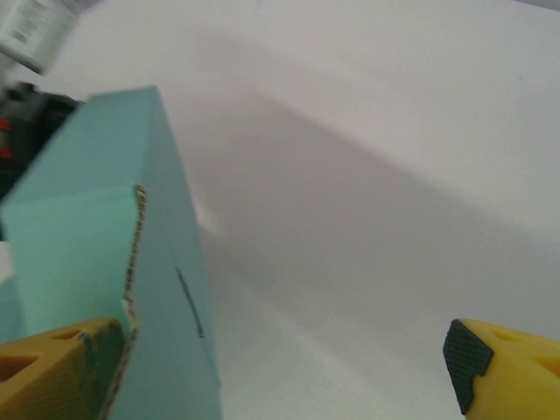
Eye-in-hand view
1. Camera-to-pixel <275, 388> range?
25.2 cm
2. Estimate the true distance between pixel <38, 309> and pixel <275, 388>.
19.2 cm
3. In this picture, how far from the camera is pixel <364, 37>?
39.8 cm
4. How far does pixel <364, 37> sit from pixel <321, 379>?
36.5 cm
